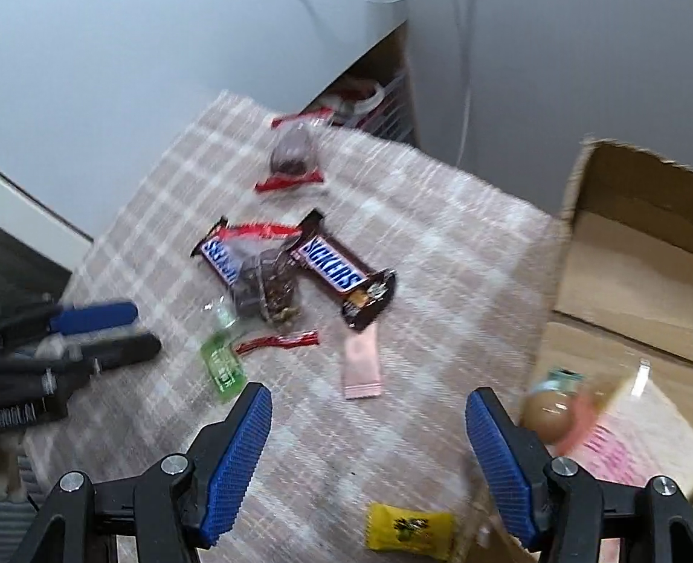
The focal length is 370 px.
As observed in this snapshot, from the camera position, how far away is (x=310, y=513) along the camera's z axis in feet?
0.610

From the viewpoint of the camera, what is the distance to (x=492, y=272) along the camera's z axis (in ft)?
0.703

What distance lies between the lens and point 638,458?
11.2 centimetres

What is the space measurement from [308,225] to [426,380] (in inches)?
4.82

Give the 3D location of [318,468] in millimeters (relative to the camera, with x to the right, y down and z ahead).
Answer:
(-17, 108, 196)

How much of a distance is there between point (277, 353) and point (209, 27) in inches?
14.34

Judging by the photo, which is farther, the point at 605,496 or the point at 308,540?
the point at 308,540

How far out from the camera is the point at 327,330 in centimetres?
22.9

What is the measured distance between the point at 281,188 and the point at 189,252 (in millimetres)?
92

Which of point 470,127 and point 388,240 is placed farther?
point 470,127

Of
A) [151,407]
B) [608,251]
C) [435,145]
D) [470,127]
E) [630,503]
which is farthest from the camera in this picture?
[435,145]

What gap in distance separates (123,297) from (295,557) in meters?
0.254

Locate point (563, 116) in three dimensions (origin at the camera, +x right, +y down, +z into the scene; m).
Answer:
(0.372, -0.292, 0.523)

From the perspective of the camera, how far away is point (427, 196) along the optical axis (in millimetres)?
247

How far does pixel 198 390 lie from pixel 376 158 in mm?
211

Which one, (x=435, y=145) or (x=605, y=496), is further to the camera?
(x=435, y=145)

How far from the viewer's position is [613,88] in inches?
15.83

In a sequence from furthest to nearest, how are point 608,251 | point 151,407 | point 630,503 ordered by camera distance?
point 151,407 → point 608,251 → point 630,503

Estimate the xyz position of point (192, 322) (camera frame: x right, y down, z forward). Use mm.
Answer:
(-114, 30, 259)

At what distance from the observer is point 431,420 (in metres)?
0.191

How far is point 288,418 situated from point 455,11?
64.1cm

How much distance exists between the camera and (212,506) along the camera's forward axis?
0.066 meters

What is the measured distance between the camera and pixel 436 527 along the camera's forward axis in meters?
0.160
